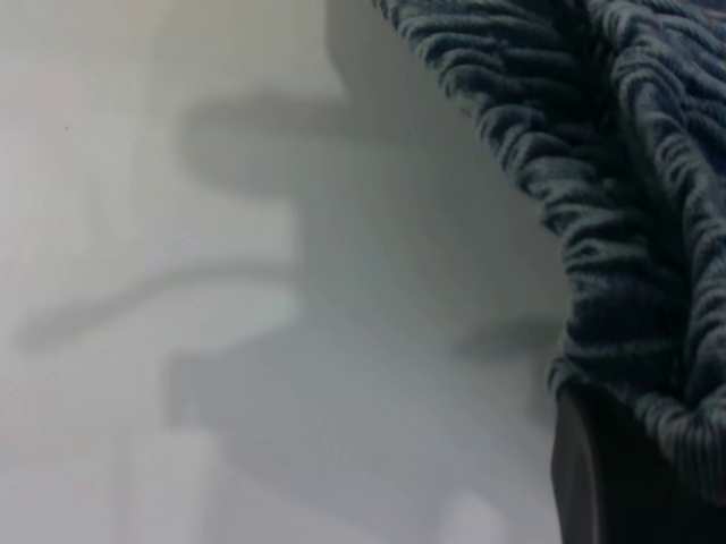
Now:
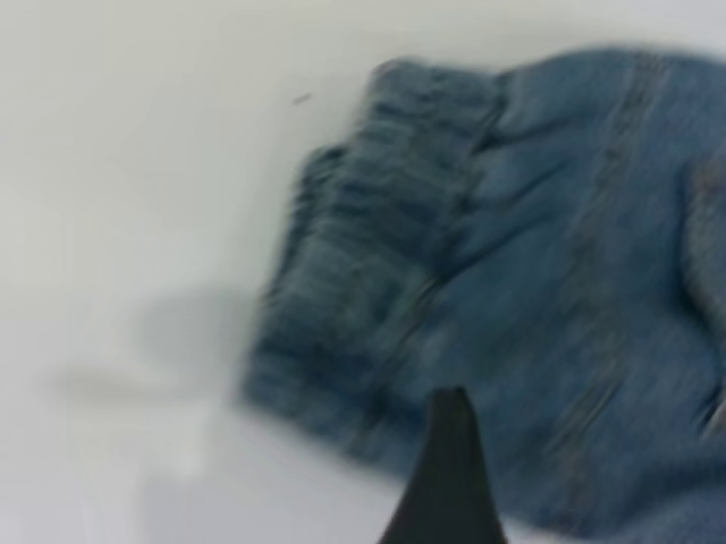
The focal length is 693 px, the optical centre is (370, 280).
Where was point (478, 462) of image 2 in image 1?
on the gripper
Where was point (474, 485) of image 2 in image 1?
on the gripper
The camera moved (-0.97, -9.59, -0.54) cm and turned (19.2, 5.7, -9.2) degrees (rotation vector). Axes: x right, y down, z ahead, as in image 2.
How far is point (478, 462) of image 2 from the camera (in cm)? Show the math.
In image 1: it moves with the camera, so can't triangulate
Depth by eye ≈ 10.0 cm
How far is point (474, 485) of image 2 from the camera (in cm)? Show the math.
In image 1: it moves with the camera, so can't triangulate
Depth by eye ≈ 9.4 cm
